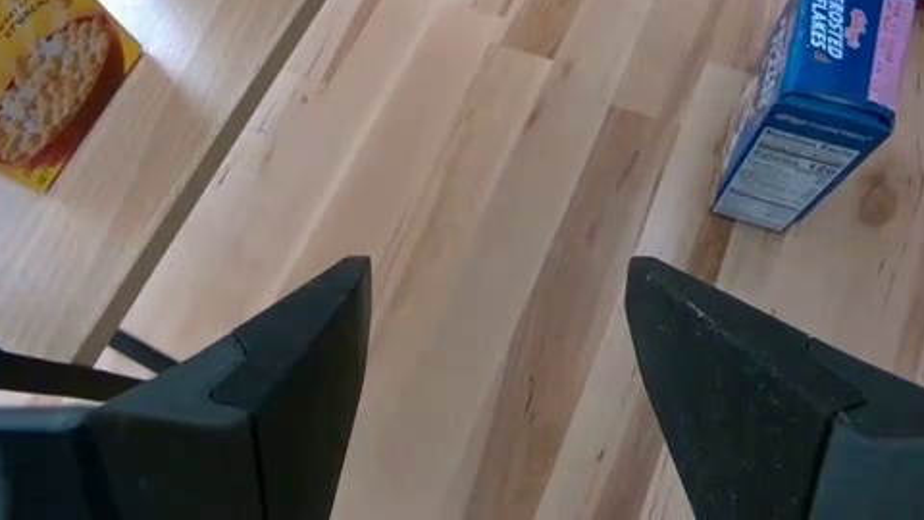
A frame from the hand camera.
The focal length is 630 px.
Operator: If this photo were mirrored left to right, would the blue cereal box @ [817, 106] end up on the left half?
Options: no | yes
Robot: yes
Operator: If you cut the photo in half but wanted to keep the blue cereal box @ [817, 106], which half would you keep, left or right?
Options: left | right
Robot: right
